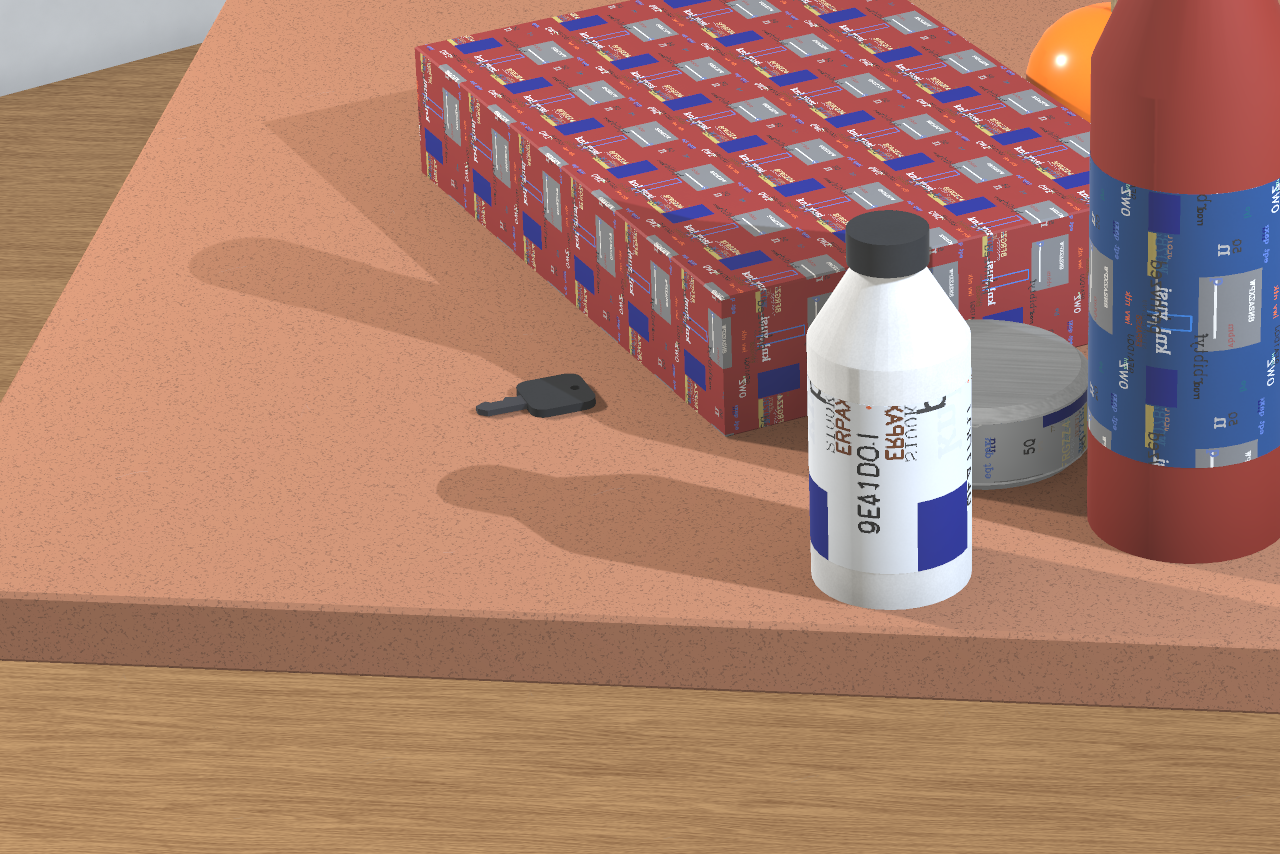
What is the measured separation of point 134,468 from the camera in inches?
76.31

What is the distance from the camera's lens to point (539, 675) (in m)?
1.83

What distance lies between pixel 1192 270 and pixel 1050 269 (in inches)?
7.84

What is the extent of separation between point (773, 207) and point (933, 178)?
6.9cm

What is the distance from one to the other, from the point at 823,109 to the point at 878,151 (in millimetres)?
50

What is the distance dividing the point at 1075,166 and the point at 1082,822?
1507mm

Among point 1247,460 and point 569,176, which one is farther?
point 569,176

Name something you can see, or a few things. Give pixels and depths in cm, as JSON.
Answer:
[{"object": "bottle", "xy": [889, 425], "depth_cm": 178.3}]

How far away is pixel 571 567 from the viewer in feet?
6.08

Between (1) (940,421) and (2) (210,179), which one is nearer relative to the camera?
(1) (940,421)

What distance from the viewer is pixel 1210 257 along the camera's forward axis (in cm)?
178.4

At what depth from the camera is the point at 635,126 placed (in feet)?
6.78

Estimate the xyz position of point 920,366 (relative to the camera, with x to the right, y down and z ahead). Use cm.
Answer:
(10.0, -2.2, 177.5)

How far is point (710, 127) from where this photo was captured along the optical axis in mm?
2064

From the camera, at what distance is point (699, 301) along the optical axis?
193.6 centimetres

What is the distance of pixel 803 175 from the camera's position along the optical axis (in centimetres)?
201.7

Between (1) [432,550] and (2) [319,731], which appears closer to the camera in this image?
(1) [432,550]

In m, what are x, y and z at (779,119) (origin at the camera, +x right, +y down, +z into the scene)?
(0.058, -0.128, 2.069)
